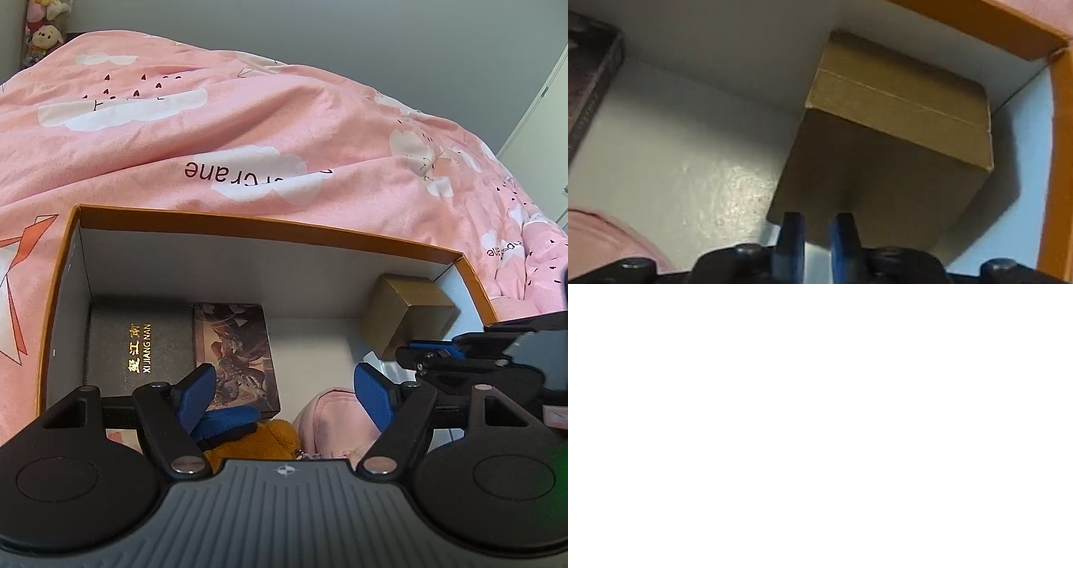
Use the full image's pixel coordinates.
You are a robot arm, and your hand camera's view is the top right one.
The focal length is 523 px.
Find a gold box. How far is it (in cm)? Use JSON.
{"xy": [899, 133], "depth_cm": 15.3}
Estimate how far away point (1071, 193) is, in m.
0.123
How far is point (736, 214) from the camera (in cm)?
21.2
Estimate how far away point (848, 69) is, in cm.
16.4
